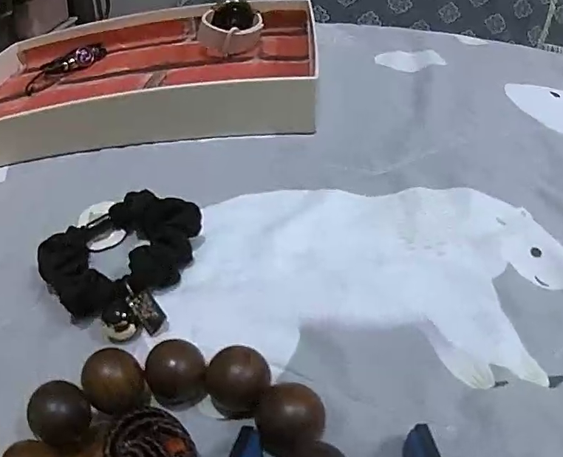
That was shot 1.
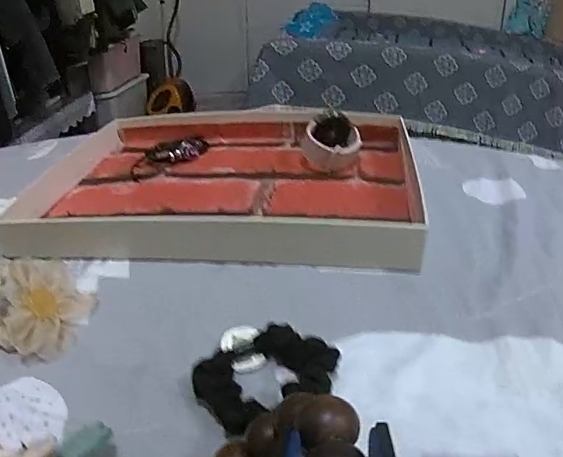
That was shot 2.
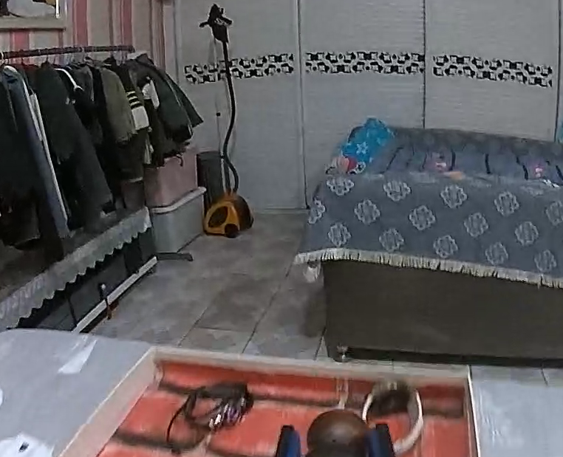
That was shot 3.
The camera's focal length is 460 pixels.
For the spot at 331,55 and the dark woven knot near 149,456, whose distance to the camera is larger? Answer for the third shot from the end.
The spot at 331,55
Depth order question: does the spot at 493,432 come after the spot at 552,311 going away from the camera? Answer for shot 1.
No
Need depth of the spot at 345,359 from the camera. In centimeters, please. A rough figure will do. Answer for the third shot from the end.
About 14 cm
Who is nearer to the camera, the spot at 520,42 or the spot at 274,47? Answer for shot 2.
The spot at 274,47
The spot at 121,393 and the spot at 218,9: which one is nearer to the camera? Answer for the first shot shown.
The spot at 121,393
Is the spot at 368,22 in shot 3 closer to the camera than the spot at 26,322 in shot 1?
No
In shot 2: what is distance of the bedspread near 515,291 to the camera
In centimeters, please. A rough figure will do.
About 26 cm
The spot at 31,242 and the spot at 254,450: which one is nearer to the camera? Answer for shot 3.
The spot at 254,450
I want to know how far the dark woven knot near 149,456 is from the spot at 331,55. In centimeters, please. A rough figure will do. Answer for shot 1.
About 34 cm
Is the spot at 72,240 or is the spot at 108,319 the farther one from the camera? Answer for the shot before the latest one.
The spot at 72,240
